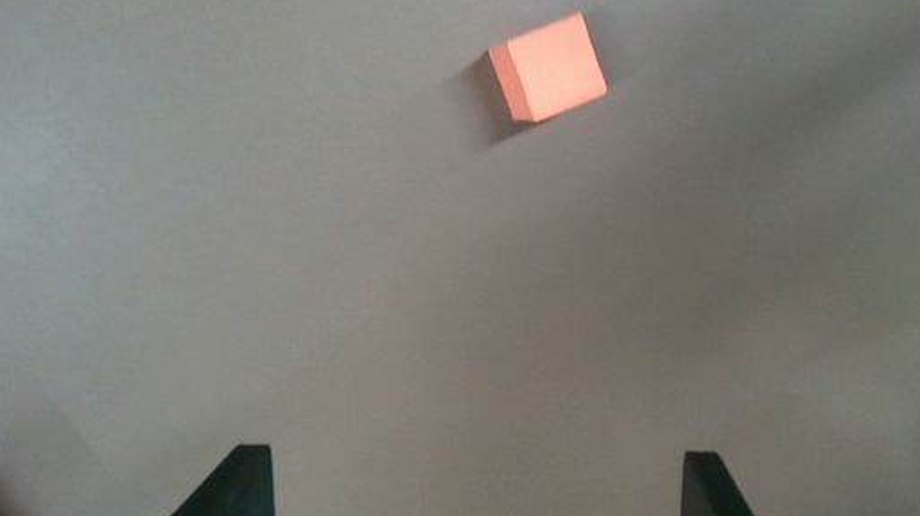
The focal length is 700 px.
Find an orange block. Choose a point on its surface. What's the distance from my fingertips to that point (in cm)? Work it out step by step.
Where the fingertips would meet: pixel (478, 490), depth: about 16.4 cm
Orange block: pixel (549, 76), depth: about 49.2 cm
Forward = object depth - fingertip depth = 49.2 - 16.4 = 32.8 cm
Right of the fingertips: about 3.0 cm
Down from the fingertips: about -17.0 cm
Distance = sqrt(forward^2 + right^2 + down^2) = sqrt(32.8^2 + 3.0^2 + (-17.0)^2) = 37.1 cm
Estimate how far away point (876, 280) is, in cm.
67.5
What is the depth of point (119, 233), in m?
0.493
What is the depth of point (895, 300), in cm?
68.6
